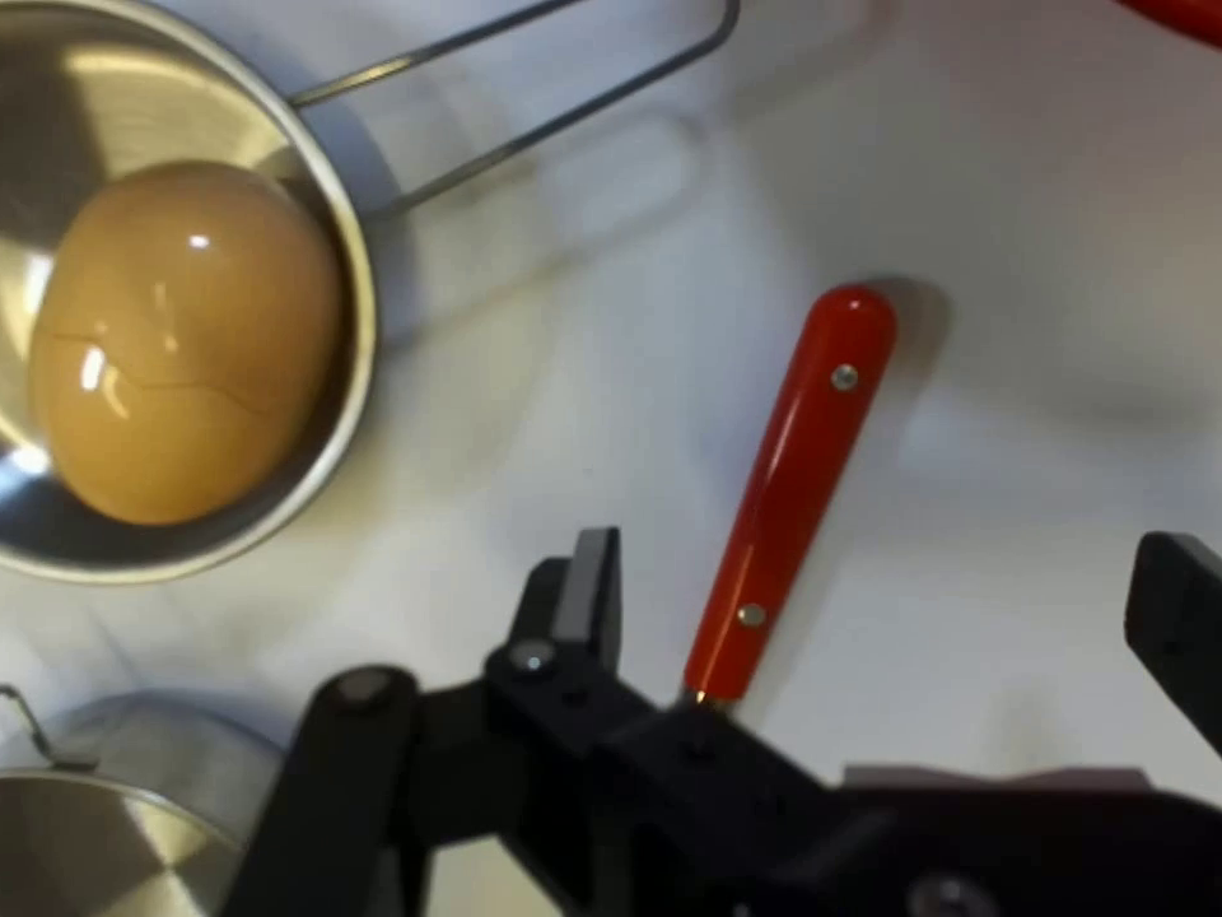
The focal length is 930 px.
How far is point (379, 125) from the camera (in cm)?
17.3
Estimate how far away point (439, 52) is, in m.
0.166
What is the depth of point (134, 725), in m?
0.190
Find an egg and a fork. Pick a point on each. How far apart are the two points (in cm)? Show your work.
Egg: at (187, 344), depth ≈ 14.7 cm
Fork: at (783, 498), depth ≈ 18.6 cm
Difference in the image plane ≈ 10.0 cm
Depth difference = 18.6 - 14.7 = 3.9 cm
Straight-line distance = √(difference in the image plane² + depth difference²) = √(10.0² + 3.9²) = 10.7 cm
